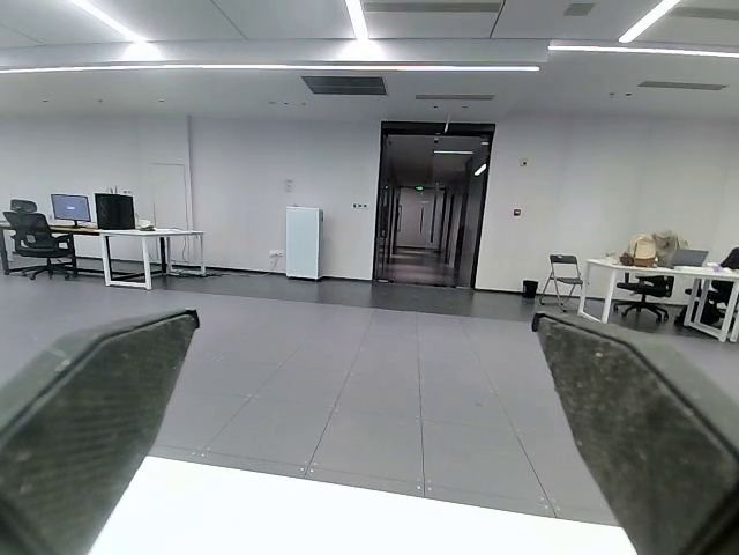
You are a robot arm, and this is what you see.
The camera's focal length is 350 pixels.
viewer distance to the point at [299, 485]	398 millimeters.
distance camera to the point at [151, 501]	369 millimeters.
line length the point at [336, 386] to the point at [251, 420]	586 millimeters.
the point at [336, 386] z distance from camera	2251 millimeters.
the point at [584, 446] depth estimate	75 millimeters.
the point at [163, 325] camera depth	81 millimeters.
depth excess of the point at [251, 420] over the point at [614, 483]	1773 millimeters.
